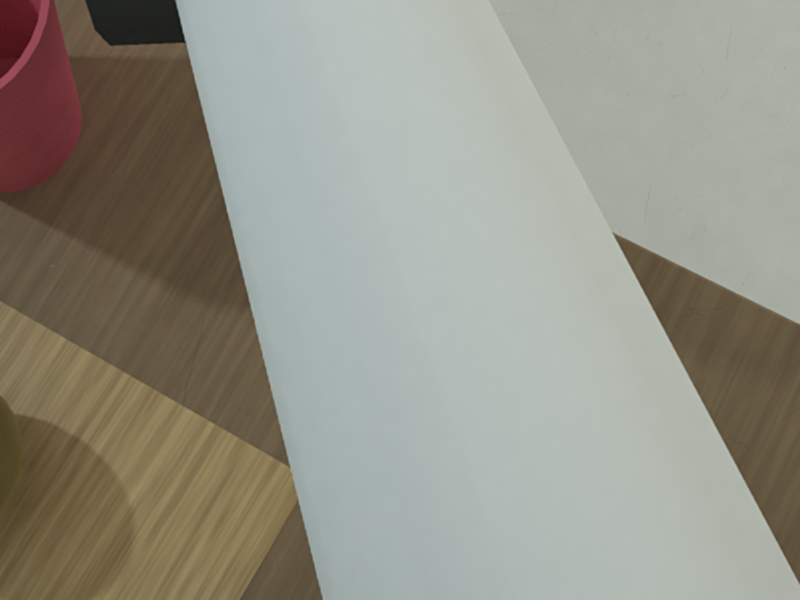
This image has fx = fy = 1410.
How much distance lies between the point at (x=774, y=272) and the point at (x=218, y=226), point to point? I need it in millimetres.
969 millimetres.
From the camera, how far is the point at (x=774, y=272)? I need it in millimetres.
1455 millimetres.
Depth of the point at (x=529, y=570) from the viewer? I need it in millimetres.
214 millimetres.
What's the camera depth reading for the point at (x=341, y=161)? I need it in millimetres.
288 millimetres.
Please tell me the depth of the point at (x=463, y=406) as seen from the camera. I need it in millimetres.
237 millimetres.
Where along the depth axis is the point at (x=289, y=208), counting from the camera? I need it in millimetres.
291 millimetres.
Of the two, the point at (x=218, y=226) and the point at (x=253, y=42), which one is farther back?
The point at (x=218, y=226).
